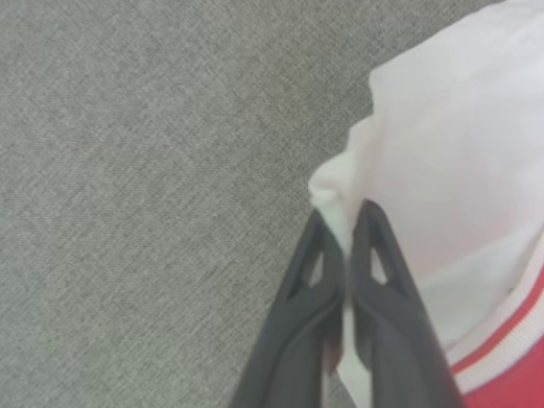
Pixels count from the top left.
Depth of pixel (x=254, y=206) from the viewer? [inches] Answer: 7.1 inches
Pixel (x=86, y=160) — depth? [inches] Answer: 7.8 inches
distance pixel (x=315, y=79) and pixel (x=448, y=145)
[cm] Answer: 5.1 centimeters
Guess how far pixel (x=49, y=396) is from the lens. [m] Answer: 0.202 meters
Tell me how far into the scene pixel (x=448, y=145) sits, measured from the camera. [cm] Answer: 15.5 centimeters
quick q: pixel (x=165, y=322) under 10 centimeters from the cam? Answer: Nope
